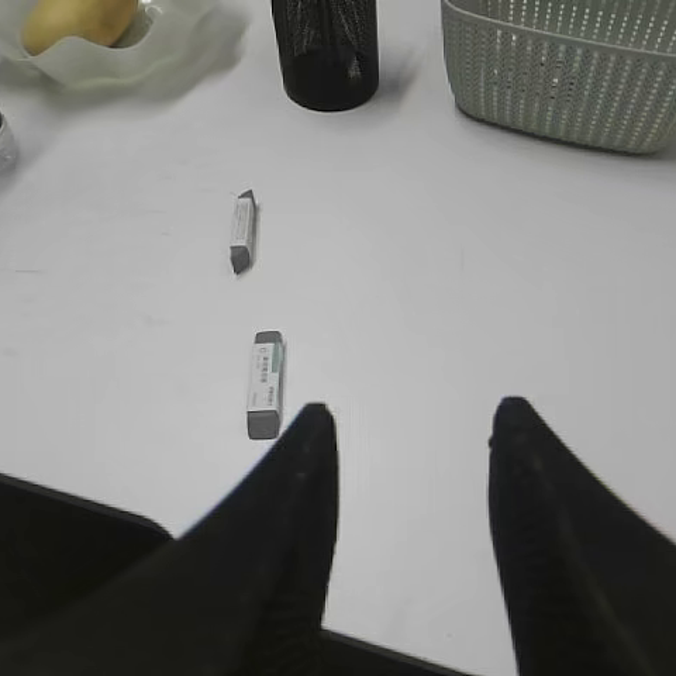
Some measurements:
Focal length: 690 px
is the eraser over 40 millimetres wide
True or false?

false

